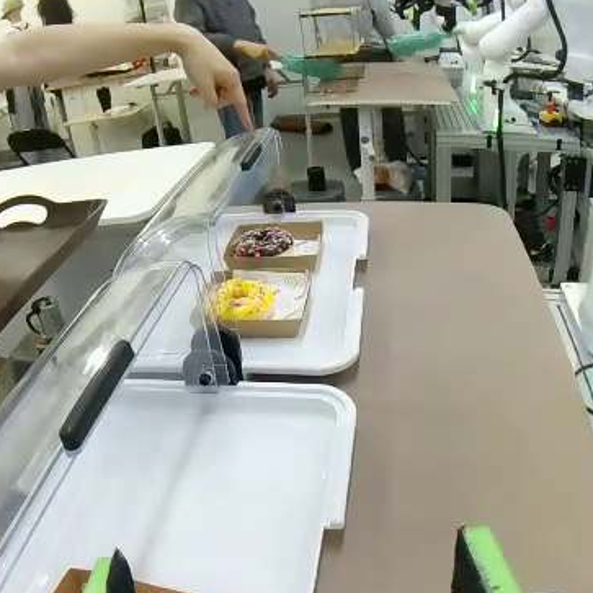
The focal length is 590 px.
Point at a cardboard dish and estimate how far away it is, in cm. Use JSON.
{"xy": [301, 258], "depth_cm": 83.1}
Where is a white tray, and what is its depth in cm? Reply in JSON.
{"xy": [218, 489], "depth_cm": 53.3}
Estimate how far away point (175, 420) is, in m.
0.612
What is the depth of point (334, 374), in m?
0.657
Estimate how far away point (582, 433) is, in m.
0.528
